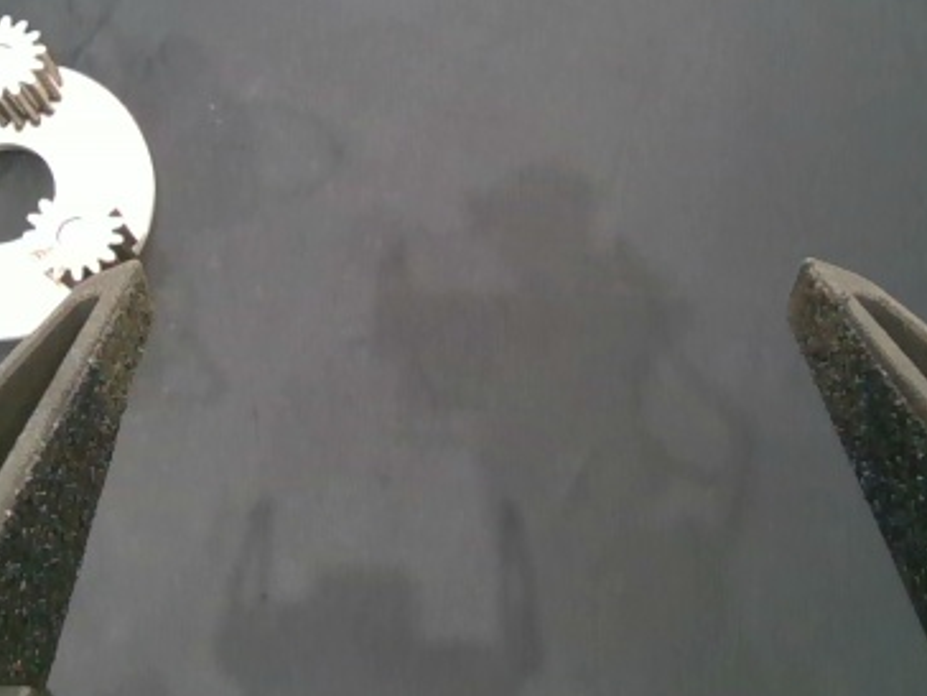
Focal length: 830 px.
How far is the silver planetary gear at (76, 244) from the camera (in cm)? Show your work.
Real size ≈ 5.0 cm
Endpoints: (25, 236), (134, 253)
Size in pixels = √((134 − 25)² + (253 − 236)²) = 110 px
Distance = focal length × real size / size in pixels = 830 × 5.0 / 110 = 37.7 cm
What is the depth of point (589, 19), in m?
0.423
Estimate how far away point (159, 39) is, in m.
0.410
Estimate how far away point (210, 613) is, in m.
0.344
